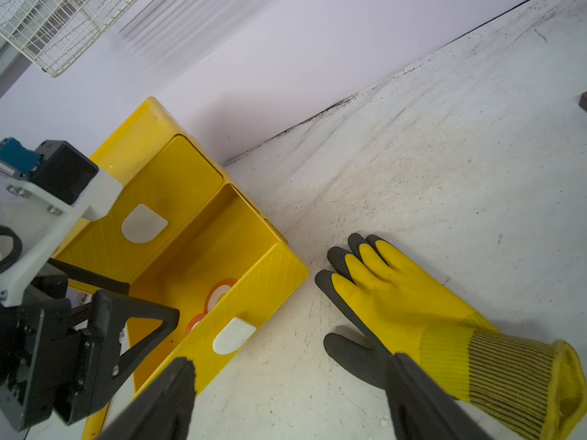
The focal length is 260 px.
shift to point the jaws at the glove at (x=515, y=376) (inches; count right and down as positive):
[+6.2, +3.4]
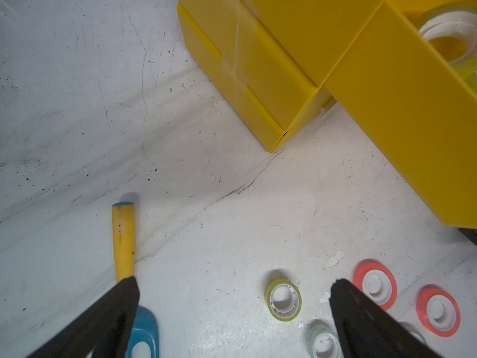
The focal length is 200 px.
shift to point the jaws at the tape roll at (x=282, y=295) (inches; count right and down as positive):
[+2.3, +6.2]
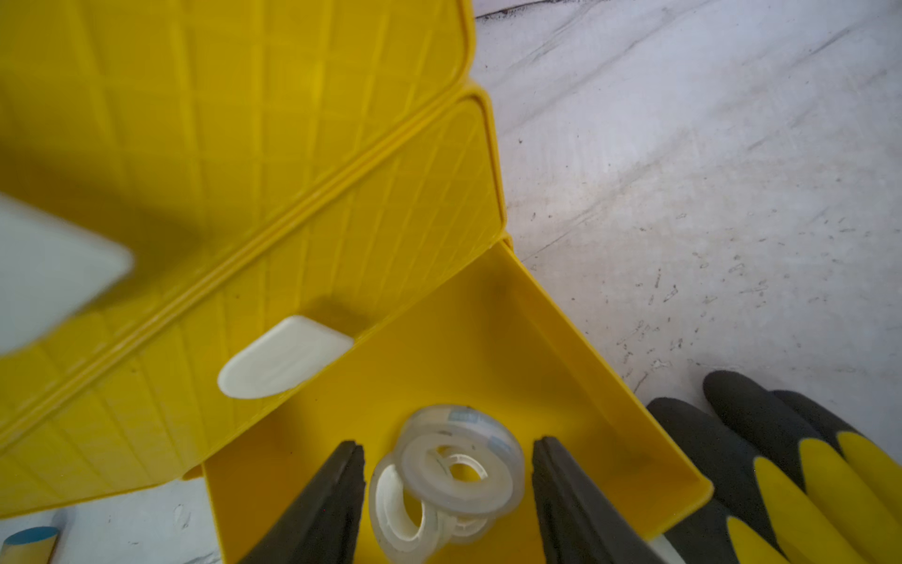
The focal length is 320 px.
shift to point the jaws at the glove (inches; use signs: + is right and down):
[+5.5, +1.7]
